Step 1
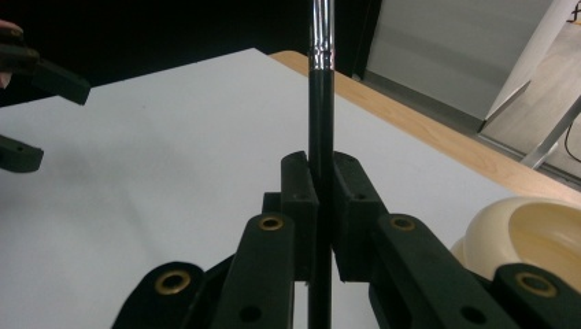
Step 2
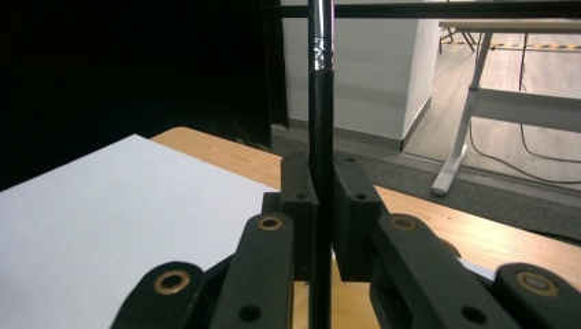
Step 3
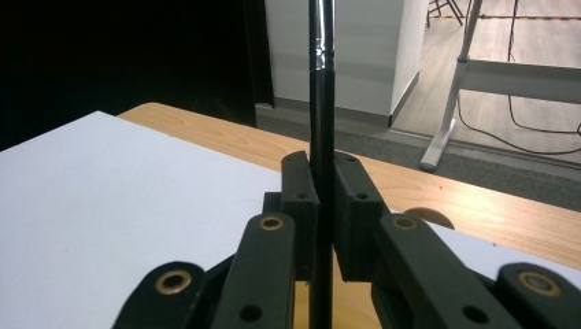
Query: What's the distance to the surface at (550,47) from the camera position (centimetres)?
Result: About 253cm.
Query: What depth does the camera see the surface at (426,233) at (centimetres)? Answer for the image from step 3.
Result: About 7cm.
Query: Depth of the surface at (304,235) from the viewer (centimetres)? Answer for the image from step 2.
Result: About 8cm.
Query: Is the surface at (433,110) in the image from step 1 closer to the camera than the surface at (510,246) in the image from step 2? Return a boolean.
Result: False
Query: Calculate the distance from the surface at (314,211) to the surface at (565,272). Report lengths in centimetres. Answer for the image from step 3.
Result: About 25cm.
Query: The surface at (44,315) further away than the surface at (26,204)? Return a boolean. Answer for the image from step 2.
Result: False
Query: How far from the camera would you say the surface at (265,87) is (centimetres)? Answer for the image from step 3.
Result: About 190cm.
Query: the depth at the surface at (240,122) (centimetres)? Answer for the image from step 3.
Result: About 147cm.
